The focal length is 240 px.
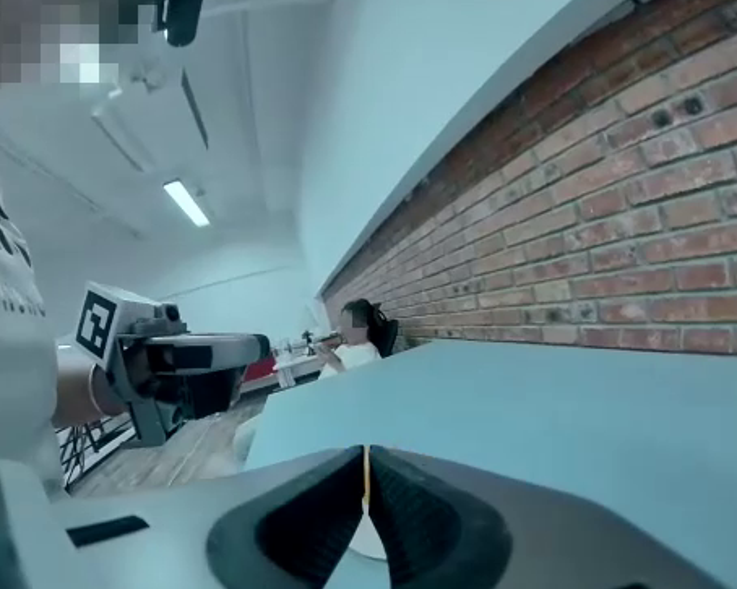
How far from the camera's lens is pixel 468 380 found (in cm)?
53.9

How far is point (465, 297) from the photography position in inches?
36.10

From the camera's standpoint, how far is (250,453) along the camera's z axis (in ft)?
1.360

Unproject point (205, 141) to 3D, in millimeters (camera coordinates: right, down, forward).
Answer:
(-1510, -1471, 1906)

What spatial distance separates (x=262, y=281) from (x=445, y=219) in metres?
3.835

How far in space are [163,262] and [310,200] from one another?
320.1cm

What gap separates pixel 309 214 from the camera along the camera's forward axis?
2797mm

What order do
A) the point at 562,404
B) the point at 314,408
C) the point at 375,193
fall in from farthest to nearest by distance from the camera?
the point at 375,193, the point at 314,408, the point at 562,404

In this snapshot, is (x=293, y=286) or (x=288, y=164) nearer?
(x=288, y=164)

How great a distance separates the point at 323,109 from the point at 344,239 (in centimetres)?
94.0

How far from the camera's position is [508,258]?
69.2cm

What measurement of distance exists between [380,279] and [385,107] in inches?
40.85

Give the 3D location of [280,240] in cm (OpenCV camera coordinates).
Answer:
(-157.9, -98.0, 426.8)

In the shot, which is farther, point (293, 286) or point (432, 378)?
point (293, 286)

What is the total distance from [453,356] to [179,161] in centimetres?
346.8

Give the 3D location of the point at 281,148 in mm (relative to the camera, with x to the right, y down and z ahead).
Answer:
(-1033, -1780, 2702)

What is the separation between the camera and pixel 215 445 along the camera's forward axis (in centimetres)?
207.1

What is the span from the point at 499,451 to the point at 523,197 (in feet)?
2.096

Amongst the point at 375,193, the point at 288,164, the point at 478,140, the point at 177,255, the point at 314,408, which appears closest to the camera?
the point at 314,408

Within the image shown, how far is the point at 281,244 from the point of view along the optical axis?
14.011 ft

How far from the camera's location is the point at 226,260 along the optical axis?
156.28 inches

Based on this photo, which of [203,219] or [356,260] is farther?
[203,219]

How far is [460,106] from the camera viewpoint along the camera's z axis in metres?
0.553
